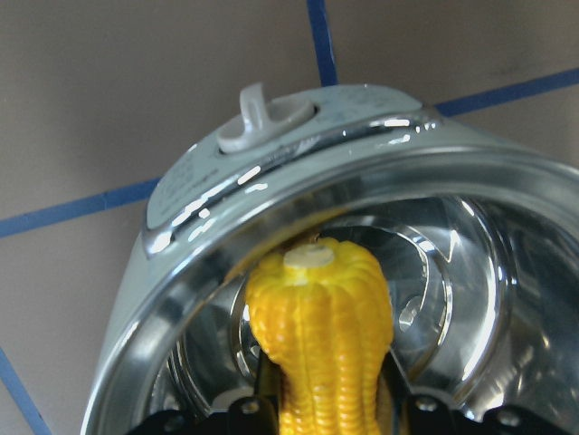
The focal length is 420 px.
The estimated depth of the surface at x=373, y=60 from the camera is 24.7 cm.
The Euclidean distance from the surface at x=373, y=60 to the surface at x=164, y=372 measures 20.2 cm.
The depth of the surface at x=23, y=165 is 23.5 cm.
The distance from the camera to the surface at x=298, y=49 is 23.8 cm.
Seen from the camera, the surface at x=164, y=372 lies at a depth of 18.9 cm.
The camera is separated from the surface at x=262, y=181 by 13.7 cm.
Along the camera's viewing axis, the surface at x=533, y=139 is 28.2 cm out.
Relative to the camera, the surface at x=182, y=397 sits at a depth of 21.0 cm.
